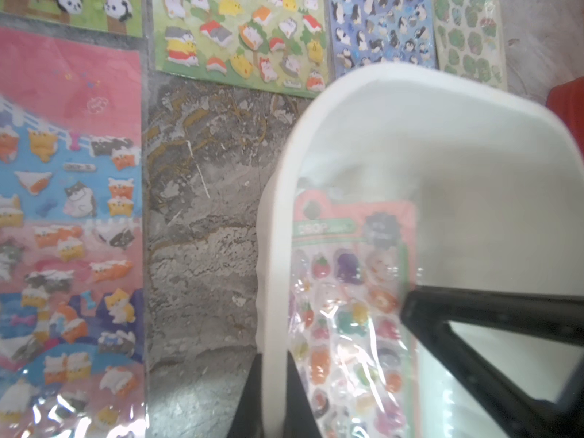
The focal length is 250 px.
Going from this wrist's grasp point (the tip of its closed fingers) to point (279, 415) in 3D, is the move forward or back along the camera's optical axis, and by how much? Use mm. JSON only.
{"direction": "back", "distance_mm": 30}

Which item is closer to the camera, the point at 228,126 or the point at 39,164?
the point at 39,164

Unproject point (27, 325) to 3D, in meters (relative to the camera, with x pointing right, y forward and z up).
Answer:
(-0.097, 0.082, -0.036)

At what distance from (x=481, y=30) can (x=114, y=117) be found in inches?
11.55

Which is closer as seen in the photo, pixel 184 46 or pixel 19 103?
pixel 19 103

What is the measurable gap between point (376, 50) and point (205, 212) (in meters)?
0.150

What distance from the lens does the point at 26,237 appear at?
0.083m

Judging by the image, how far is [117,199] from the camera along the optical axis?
0.097 meters

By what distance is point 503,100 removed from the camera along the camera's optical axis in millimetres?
96

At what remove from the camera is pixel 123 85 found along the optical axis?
10.0cm

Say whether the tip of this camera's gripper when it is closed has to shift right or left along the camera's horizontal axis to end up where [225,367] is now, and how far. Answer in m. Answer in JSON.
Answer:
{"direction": "left", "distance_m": 0.025}

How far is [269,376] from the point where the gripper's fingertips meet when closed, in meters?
0.031

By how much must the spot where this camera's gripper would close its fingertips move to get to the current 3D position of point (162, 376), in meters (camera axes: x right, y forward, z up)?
(-0.049, 0.007, -0.012)

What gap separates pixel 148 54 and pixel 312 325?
0.145 m

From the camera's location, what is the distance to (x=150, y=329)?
0.100 m

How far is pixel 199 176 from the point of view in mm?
113

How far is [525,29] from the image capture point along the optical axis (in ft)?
0.878

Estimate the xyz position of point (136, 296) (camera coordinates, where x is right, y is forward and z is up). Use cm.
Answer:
(-6.6, 9.8, -3.1)

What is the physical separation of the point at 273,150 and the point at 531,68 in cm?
30.5

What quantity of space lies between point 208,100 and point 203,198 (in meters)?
0.045

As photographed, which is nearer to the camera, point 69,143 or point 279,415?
point 279,415

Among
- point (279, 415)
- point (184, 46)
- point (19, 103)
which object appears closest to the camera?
point (279, 415)

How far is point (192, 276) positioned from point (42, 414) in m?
0.069

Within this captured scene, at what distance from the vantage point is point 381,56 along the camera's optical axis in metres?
0.171

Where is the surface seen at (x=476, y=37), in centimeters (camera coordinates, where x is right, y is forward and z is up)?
(15.5, 22.4, 14.4)

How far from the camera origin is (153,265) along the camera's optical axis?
4.02 inches

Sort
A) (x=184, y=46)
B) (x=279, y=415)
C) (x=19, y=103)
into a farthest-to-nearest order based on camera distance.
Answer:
(x=184, y=46) > (x=19, y=103) > (x=279, y=415)
